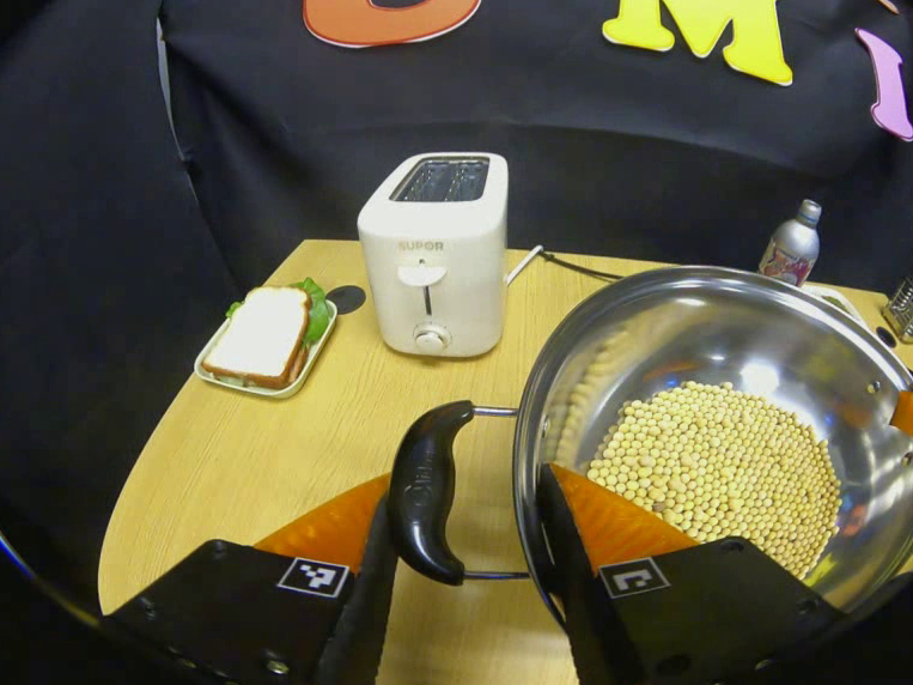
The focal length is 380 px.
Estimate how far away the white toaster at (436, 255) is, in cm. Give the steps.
True size: about 11.1 cm
Edges: (364, 255), (505, 255)
Size in the image = 505 - 364 = 141 px
Depth = focal length * true size / size in the image = 380 * 11.1 / 141 = 29.9 cm
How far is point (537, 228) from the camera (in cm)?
61.0
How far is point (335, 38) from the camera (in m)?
0.379
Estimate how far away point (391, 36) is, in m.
0.389
